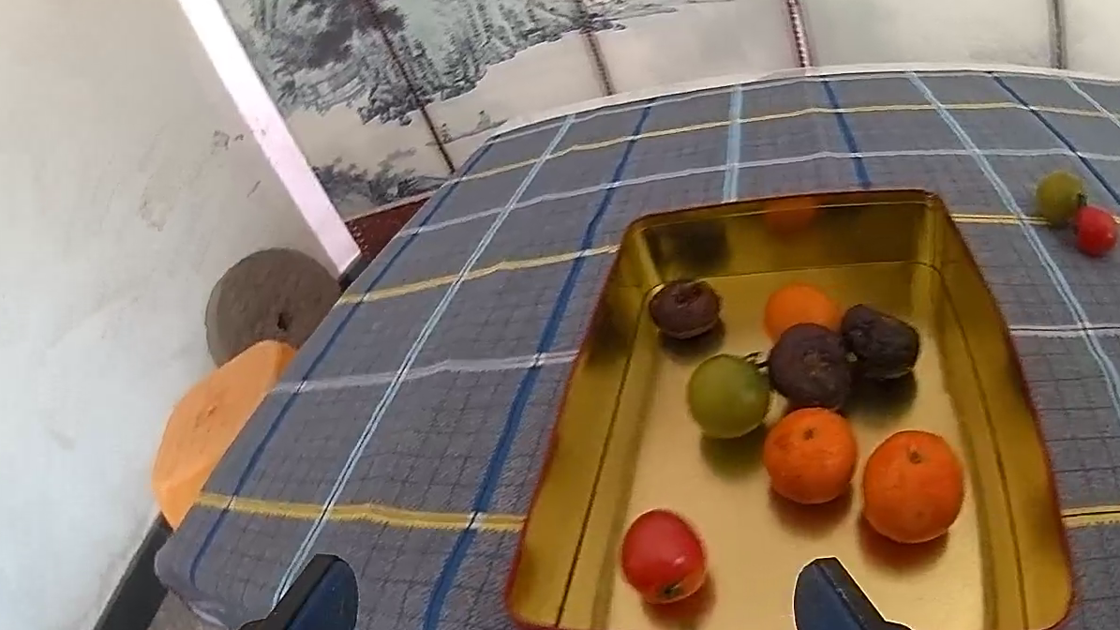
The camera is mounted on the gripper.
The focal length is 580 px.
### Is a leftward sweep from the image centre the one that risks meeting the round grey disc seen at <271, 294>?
yes

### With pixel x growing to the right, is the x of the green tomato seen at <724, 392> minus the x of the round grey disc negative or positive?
positive

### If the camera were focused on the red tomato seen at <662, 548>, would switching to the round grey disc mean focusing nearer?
no

